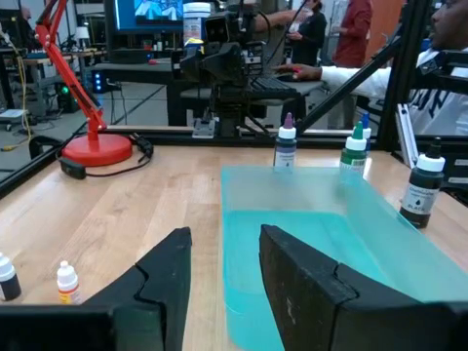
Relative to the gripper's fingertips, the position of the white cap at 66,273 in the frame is lower.
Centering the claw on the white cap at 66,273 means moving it 123 mm left and 119 mm down.
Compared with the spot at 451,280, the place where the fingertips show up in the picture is higher.
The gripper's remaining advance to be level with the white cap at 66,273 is 137 mm.
